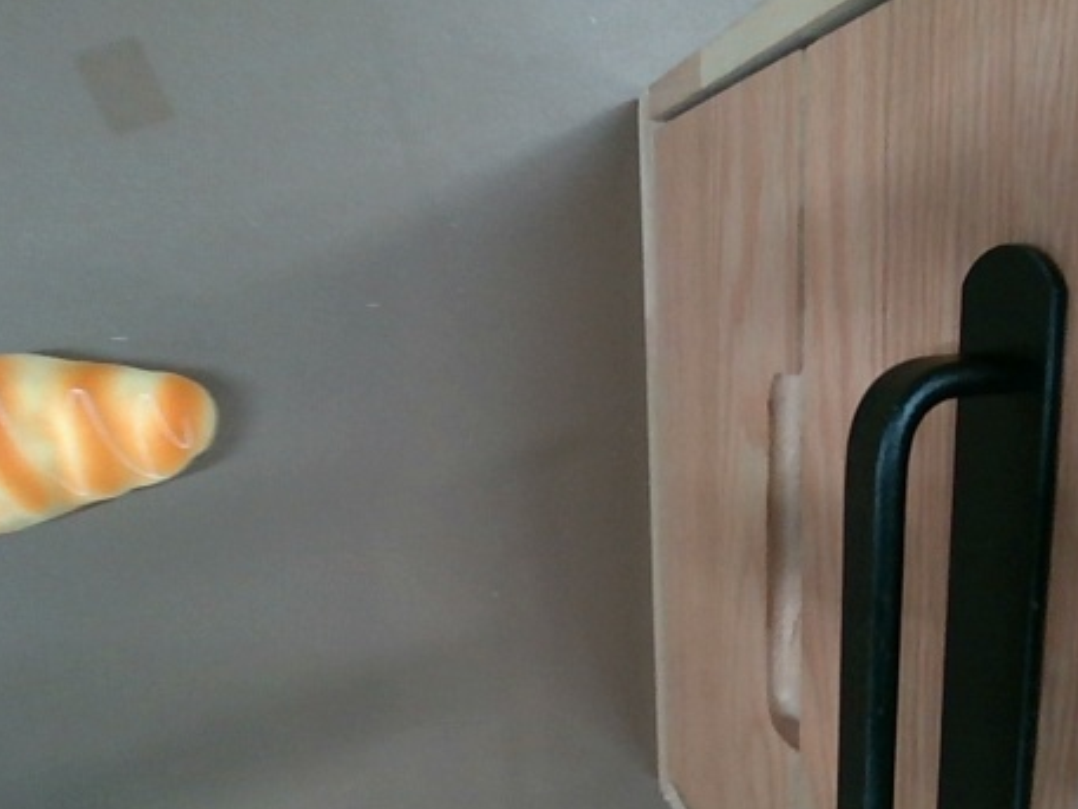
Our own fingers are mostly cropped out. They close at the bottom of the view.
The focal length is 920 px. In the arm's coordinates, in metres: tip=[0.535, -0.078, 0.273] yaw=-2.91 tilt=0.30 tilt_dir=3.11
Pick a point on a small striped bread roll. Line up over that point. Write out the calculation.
Small striped bread roll: at (24, 439)
Where the gripper would land: (471, 484)
Offset right in the image ≈ -0.157 m
Offset up in the image ≈ 0.037 m
Image right, in the arm's axes = (cos(yaw), sin(yaw)) = (cos(-2.91), sin(-2.91)) = (-0.973, -0.230)
Image up, in the arm's axes = (-sin(yaw), cos(yaw)) = (0.230, -0.973)
Move = offset right × image right + offset up × image up = -0.157 × (-0.973, -0.230) + 0.037 × (0.230, -0.973) = (0.161, 0.000) m
Goal = tip + move = (0.535, -0.078) + (0.161, 0.000) = (0.696, -0.078) m
Distance to move = √(0.161² + 0.000²) = 0.161 m
Lined up to begin with (within 0.02 m)? 0.161 ≥ 0.02, so no
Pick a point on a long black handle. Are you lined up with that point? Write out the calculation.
Long black handle: at (1006, 371)
Where the gripper would land: (471, 484)
Offset right in the image ≈ 0.082 m
Offset up in the image ≈ 0.071 m
Image right, in the arm's axes = (cos(yaw), sin(yaw)) = (cos(-2.91), sin(-2.91)) = (-0.973, -0.230)
Image up, in the arm's axes = (-sin(yaw), cos(yaw)) = (0.230, -0.973)
Move = offset right × image right + offset up × image up = 0.082 × (-0.973, -0.230) + 0.071 × (0.230, -0.973) = (-0.063, -0.088) m
Goal = tip + move = (0.535, -0.078) + (-0.063, -0.088) = (0.472, -0.166) m
Distance to move = √((-0.063)² + (-0.088)²) = 0.108 m
Lined up (within 0.02 m)? 0.108 ≥ 0.02, so no
